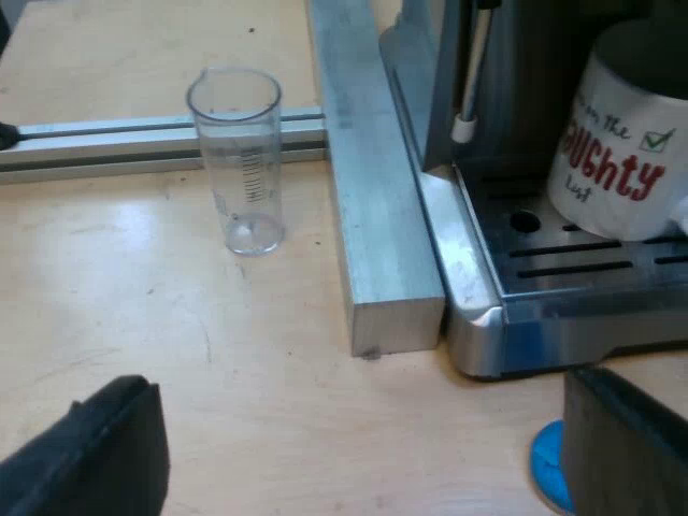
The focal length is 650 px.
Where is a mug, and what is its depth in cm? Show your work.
Position in the image: (629, 151)
Edge pixels: (617, 25), (617, 239)
Apparent size = 239 - 25 = 214 px
True size: about 11.3 cm
Distance = focal length * true size / apparent size = 650 * 11.3 / 214 = 34.3 cm
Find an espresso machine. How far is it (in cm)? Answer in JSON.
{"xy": [516, 65], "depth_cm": 36.2}
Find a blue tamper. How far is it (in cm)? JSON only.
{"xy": [548, 468], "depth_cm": 32.7}
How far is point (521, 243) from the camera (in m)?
0.366
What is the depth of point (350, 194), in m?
0.401
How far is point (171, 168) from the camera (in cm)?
48.7
